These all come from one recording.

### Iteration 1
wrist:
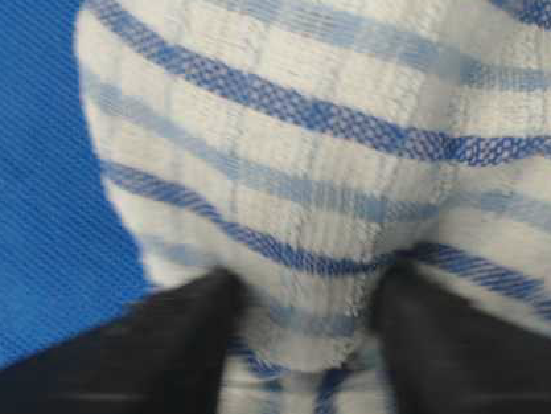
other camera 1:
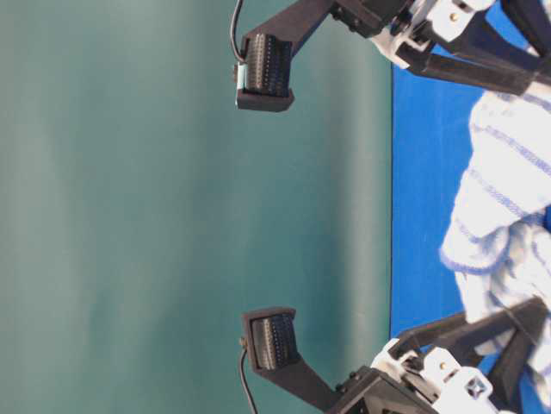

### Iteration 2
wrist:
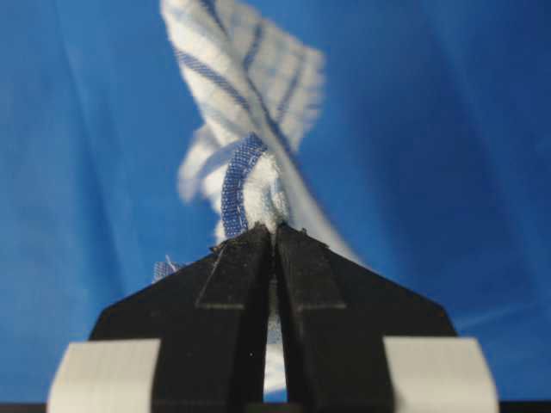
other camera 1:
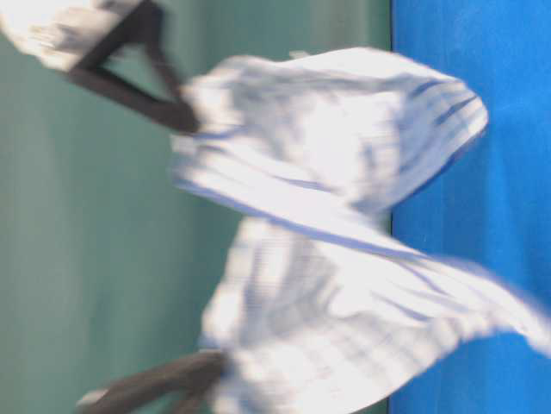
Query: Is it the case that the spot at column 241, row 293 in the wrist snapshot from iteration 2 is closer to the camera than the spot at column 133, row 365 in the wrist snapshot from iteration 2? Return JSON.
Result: {"answer": false}
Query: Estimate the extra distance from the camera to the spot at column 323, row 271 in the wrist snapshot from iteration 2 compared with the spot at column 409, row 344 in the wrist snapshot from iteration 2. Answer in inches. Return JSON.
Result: {"answer_in": 1.2}
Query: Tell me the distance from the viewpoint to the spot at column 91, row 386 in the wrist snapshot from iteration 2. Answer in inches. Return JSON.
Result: {"answer_in": 3.0}
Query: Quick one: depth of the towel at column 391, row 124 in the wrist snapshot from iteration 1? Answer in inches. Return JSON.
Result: {"answer_in": 4.8}
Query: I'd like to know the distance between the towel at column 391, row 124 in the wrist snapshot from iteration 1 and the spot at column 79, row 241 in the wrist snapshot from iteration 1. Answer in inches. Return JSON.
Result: {"answer_in": 3.3}
